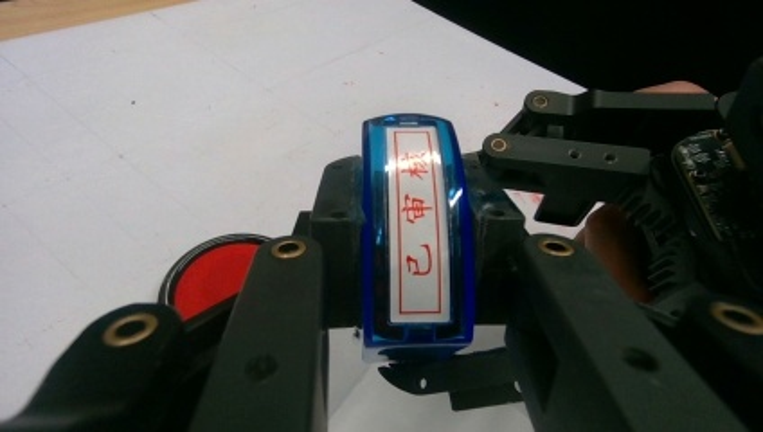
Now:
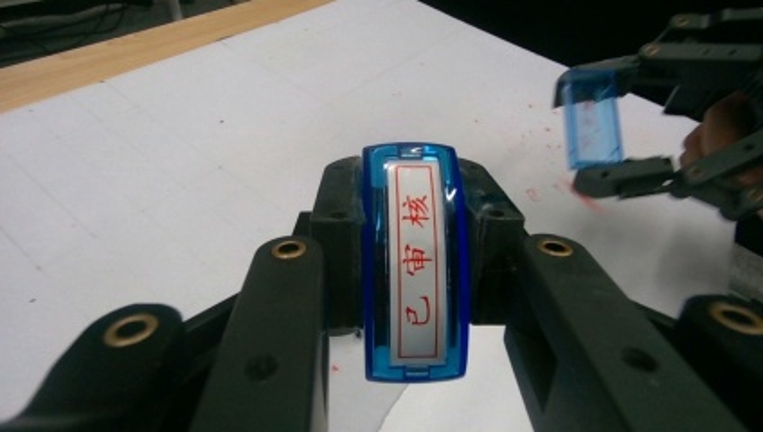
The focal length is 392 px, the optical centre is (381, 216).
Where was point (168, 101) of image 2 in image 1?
[70, 75]
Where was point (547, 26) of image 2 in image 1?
[521, 22]
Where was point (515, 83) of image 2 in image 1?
[482, 79]
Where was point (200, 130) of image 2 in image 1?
[105, 111]
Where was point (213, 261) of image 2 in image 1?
[89, 272]
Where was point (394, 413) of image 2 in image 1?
out of view
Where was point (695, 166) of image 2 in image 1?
moved
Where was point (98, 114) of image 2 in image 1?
out of view
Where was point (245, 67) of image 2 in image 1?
[175, 43]
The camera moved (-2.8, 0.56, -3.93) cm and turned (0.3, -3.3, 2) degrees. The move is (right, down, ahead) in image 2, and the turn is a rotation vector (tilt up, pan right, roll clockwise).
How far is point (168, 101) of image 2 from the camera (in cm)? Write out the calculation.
Same point in image 1: (70, 75)
Lens distortion: small
Corrected for the turn = (70, 75) rotated by (-0.3, 3.3, -2) degrees = (101, 93)
Parallax in x = 101 − 168 = -67 px
Pixels from centre = 101 − 381 = -280 px
Depth = (focal length × move right − pixels from centre × move ahead) ÷ parallax = (392 × (-2.8) − (-280) × (-3.93)) ÷ (-67) = (-1097.6 − 1100.4) ÷ (-67) = -2198 ÷ (-67) = 32.8 cm
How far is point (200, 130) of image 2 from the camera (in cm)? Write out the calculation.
Same point in image 1: (105, 111)
Lens distortion: small
Corrected for the turn = (105, 111) rotated by (-0.3, 3.3, -2) degrees = (135, 126)
Parallax in x = 135 − 200 = -65 px
Pixels from centre = 135 − 381 = -246 px
Depth = (focal length × move right − pixels from centre × move ahead) ÷ parallax = (392 × (-2.8) − (-246) × (-3.93)) ÷ (-65) = (-1097.6 − 966.78) ÷ (-65) = -2064.38 ÷ (-65) = 31.8 cm
